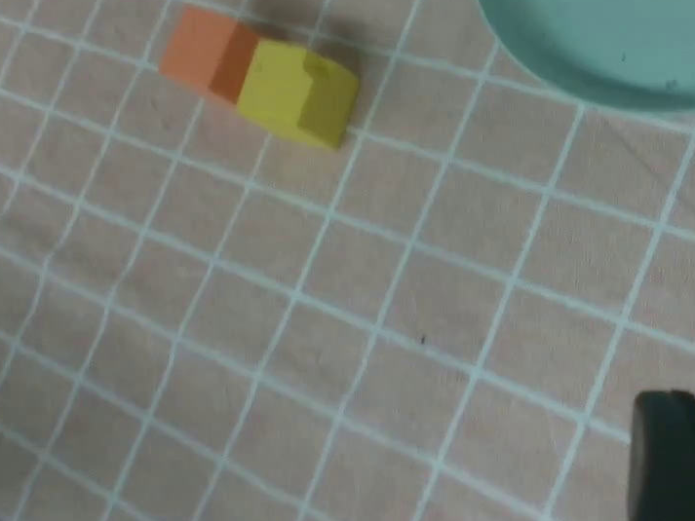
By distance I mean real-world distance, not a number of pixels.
Length of the straight line joining point (52, 486) and point (497, 422)? Tell me briefly.
Point (52, 486) and point (497, 422) are 9.0 inches apart.
Estimate how far from the lens point (52, 486) is. Tell me briefly.
Along the camera's viewing axis, point (52, 486) is 17.7 inches out.
What depth does the camera see point (664, 323) at? Tell me briefly.
The camera depth at point (664, 323) is 12.5 inches.
What's the range from the camera to point (144, 424)? Tell me briefly.
Looking through the camera, point (144, 424) is about 16.9 inches away.
